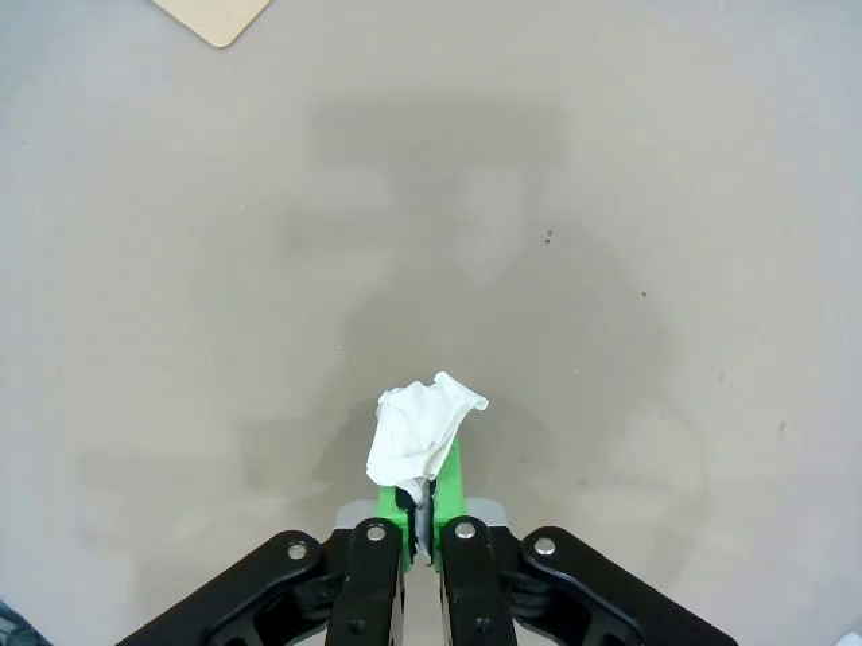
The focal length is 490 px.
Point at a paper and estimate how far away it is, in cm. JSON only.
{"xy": [420, 416], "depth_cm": 12.8}
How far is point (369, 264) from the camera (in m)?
0.15
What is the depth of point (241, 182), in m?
0.14
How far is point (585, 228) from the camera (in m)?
0.14
